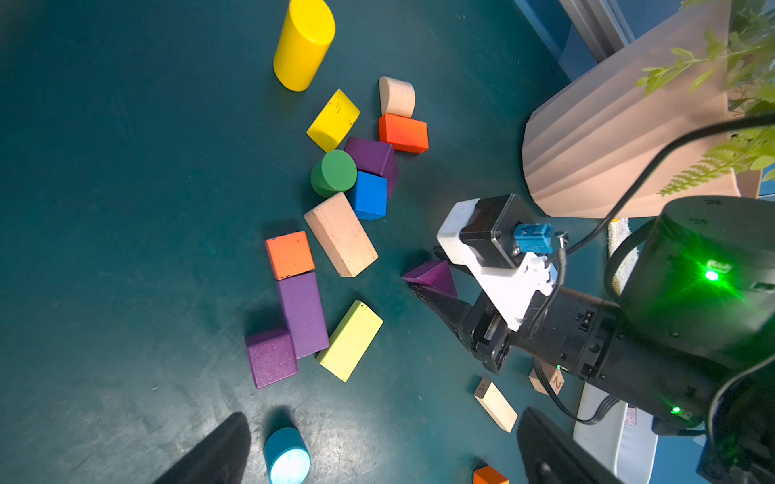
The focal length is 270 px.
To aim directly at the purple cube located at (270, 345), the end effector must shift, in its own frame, down.
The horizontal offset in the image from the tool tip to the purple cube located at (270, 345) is 0.078 metres to the left.
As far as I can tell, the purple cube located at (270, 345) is 0.190 metres from the camera.
